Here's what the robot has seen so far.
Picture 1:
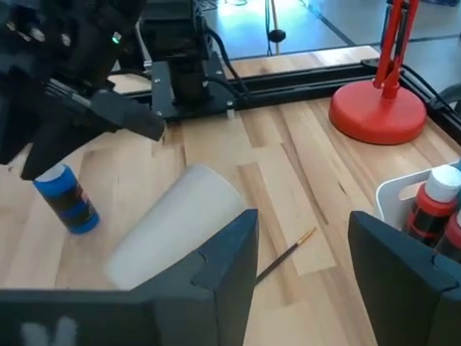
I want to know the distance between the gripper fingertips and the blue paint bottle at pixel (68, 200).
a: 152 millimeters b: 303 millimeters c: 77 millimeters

b

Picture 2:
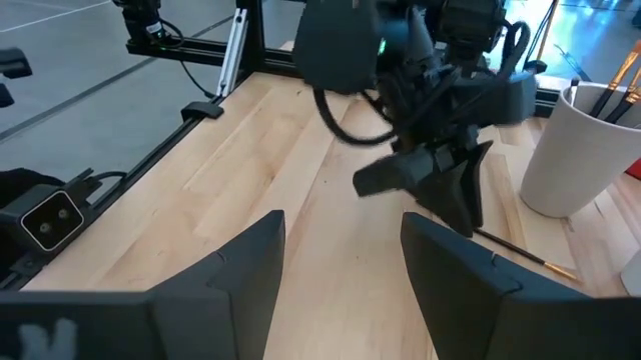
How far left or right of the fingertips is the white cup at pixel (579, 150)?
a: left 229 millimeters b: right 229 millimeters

b

